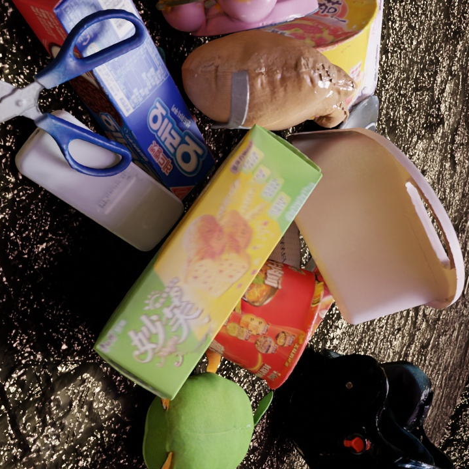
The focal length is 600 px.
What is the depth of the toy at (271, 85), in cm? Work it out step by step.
Opposite edges: (181, 69), (356, 91)
Actual span parallel to the image plane ≈ 16.1 cm
Span in pixels = √((356 - 181)² + (91 - 69)²) = 176 px
Depth = focal length × actual span / span in pixels = 600 × 16.1 / 176 = 54.9 cm
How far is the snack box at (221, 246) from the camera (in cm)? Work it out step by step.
Opposite edges: (287, 142), (127, 378)
Actual span parallel to the image plane ≈ 24.2 cm
Span in pixels = √((287 - 127)² + (378 - 142)²) = 285 px
Depth = focal length × actual span / span in pixels = 600 × 24.2 / 285 = 50.9 cm
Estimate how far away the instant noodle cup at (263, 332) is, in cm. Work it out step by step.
Opposite edges: (317, 270), (251, 373)
Actual span parallel to the image plane ≈ 13.2 cm
Span in pixels = √((317 - 251)² + (373 - 270)²) = 122 px
Depth = focal length × actual span / span in pixels = 600 × 13.2 / 122 = 64.9 cm
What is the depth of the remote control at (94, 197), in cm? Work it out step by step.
Opposite edges: (28, 137), (170, 229)
Actual span parallel to the image plane ≈ 13.2 cm
Span in pixels = √((170 - 28)² + (229 - 137)²) = 169 px
Depth = focal length × actual span / span in pixels = 600 × 13.2 / 169 = 46.9 cm
